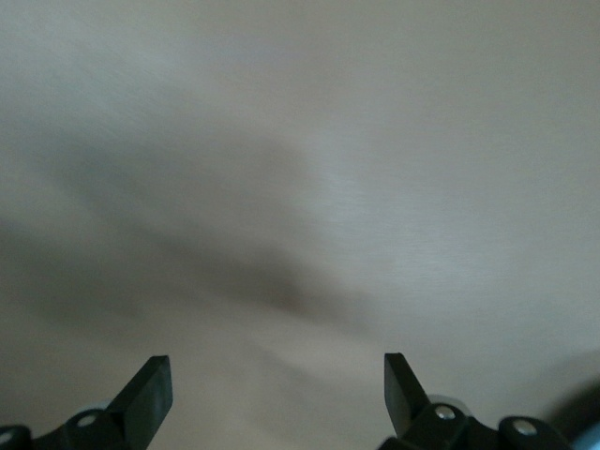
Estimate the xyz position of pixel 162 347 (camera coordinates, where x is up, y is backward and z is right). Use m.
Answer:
(-0.070, -0.208, -0.080)

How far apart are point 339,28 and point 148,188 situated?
13.7 cm

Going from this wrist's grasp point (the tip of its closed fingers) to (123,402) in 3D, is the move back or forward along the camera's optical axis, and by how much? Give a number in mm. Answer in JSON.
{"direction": "back", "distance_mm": 50}

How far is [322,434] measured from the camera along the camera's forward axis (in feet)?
0.72

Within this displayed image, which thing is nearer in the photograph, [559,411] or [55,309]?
[55,309]

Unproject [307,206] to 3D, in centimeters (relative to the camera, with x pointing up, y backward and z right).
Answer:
(1.1, -20.5, 0.3)

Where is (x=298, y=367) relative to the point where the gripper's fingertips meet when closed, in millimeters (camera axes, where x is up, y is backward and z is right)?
(-24, -50, 9)

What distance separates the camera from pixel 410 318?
214mm

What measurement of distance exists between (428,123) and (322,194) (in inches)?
2.84

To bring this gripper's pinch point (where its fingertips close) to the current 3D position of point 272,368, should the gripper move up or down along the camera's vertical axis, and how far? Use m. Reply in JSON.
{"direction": "down", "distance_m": 0.024}

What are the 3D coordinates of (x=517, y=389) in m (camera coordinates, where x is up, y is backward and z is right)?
(-0.101, -0.222, 0.133)

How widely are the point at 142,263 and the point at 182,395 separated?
0.264ft

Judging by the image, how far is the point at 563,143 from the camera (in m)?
0.21

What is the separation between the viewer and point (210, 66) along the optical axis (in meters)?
0.20

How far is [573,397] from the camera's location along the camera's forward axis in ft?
0.73

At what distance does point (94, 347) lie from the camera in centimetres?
20.6

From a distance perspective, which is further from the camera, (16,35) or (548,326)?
(548,326)

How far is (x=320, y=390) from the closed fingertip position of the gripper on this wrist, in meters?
0.07

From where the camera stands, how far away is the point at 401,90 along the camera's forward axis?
20.2 centimetres

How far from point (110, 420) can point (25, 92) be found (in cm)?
18.0

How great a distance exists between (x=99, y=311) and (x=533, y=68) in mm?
282

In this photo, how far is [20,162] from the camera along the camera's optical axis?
0.20 m

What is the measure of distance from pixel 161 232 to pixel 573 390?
0.27 metres

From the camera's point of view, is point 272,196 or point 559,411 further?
point 559,411

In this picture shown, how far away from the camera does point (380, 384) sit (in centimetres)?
21.7
